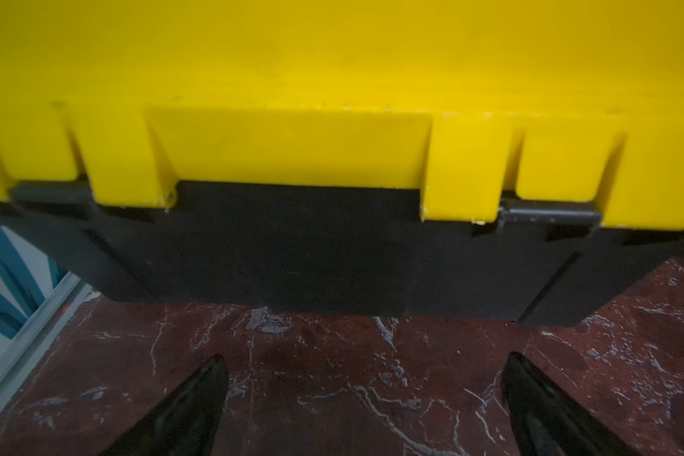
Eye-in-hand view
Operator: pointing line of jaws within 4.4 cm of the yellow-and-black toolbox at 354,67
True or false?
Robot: False
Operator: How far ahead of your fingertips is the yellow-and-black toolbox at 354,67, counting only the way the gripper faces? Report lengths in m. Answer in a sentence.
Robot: Ignoring sideways offset, the yellow-and-black toolbox at 354,67 is ahead of the fingertips along the gripper's pointing direction by 0.020 m.
